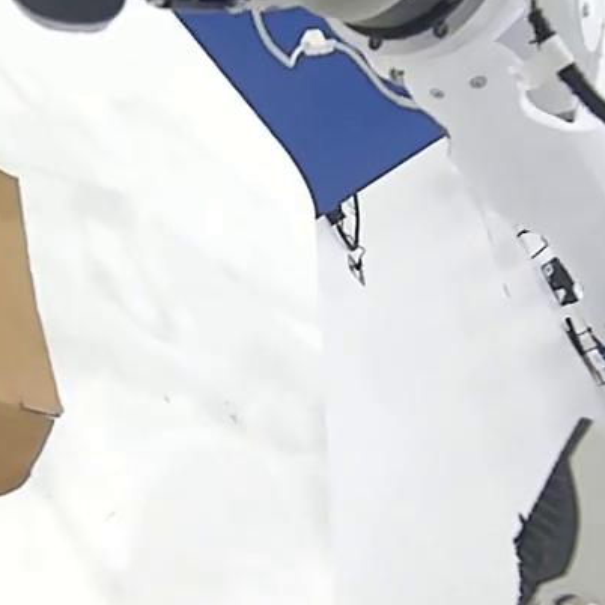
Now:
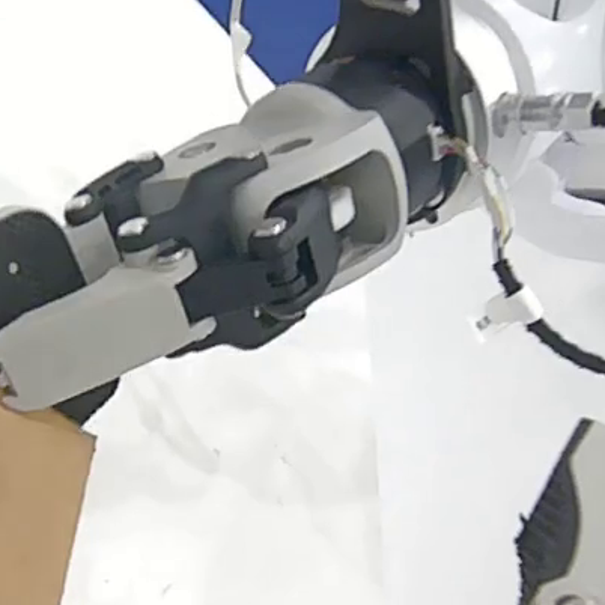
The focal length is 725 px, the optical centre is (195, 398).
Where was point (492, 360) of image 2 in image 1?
[439, 410]
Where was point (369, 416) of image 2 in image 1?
[319, 396]
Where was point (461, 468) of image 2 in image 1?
[407, 513]
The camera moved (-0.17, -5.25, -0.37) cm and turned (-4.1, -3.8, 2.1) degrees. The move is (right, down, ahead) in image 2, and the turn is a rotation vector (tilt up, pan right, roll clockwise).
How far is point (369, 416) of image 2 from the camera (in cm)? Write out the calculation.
Same point in image 1: (319, 396)
Lens distortion: small
Corrected for the turn = (319, 396) rotated by (4.1, 3.8, -2.1) degrees = (368, 338)
Disparity in y = 338 - 416 = -78 px
Pixels from centre = 338 - 398 = -60 px
Depth = (focal length * move down - pixels from centre * move ahead) / disparity = (725 * (-5.25) - (-60) * (-0.37)) / (-78) = (-3806.25 - 22.2) / (-78) = -3828.45 / (-78) = 49.1 cm
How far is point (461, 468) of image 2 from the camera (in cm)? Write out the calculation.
Same point in image 1: (407, 513)
Lens distortion: small
Corrected for the turn = (407, 513) rotated by (4.1, 3.8, -2.1) degrees = (461, 453)
Disparity in y = 453 - 468 = -15 px
Pixels from centre = 453 - 398 = 55 px
Depth = (focal length * move down - pixels from centre * move ahead) / disparity = (725 * (-5.25) - 55 * (-0.37)) / (-15) = (-3806.25 - (-20.35)) / (-15) = -3785.9 / (-15) = 252.4 cm
